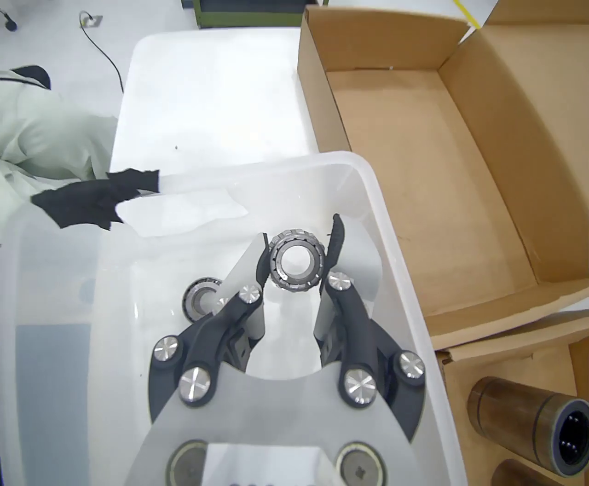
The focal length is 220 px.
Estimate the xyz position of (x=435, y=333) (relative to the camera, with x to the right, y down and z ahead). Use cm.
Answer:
(9.1, 6.1, 12.9)

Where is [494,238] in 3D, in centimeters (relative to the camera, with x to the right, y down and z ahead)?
(21.6, 0.5, 21.3)

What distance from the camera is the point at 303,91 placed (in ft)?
0.83

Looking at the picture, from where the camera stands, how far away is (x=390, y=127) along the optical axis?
24.8 cm

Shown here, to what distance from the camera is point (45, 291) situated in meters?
0.38

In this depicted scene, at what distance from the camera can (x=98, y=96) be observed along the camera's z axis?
95.8 cm

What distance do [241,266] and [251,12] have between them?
1.43 metres

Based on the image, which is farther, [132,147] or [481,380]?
[132,147]

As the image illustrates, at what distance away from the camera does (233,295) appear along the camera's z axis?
0.284 feet

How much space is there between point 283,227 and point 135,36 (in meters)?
1.61

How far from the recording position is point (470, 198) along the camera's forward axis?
0.23 meters

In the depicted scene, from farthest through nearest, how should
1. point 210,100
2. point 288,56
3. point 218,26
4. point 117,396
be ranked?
point 218,26
point 288,56
point 210,100
point 117,396

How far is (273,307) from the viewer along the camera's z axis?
0.19 meters

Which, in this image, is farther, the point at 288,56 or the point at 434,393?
the point at 288,56

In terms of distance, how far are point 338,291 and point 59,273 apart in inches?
21.23

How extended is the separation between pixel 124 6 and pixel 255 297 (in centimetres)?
201.8

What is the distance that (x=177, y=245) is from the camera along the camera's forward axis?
0.20 meters

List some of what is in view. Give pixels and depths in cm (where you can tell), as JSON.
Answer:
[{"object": "clear plastic bin", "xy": [258, 163]}, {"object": "silver ring-shaped metal roller bearing", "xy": [295, 239]}, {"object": "open brown cardboard box", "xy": [436, 184], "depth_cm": 22.8}]
